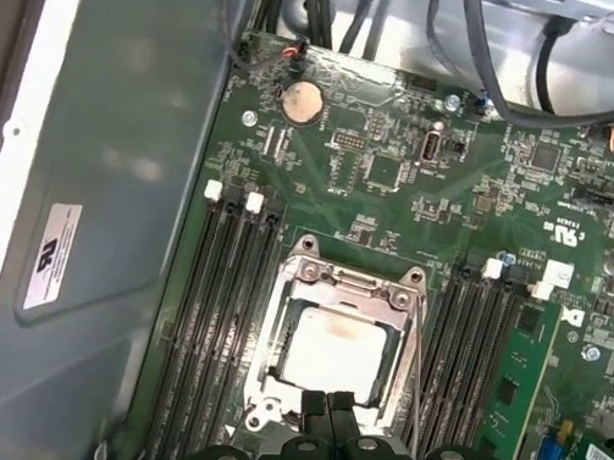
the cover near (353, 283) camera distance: 0.236 meters
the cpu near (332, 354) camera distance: 0.234 meters
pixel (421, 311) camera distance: 0.233 meters
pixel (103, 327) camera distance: 0.187 meters
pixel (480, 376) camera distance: 0.237 meters
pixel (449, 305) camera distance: 0.239 meters
